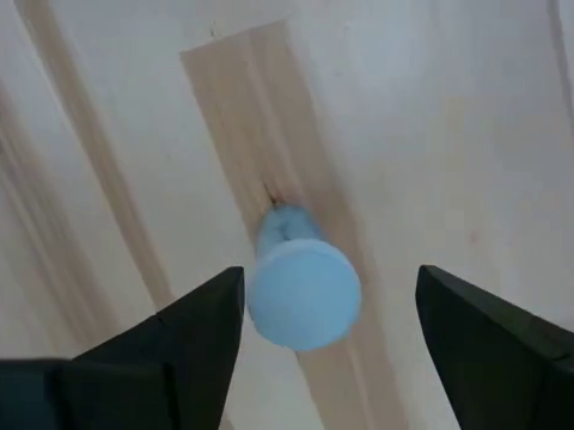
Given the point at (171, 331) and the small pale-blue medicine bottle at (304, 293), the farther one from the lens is the small pale-blue medicine bottle at (304, 293).
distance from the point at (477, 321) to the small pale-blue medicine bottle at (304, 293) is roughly four centimetres
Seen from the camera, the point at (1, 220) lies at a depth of fourteen centimetres.
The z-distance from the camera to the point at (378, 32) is fourteen centimetres.
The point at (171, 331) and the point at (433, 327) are six centimetres apart.
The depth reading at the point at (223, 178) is fourteen centimetres.
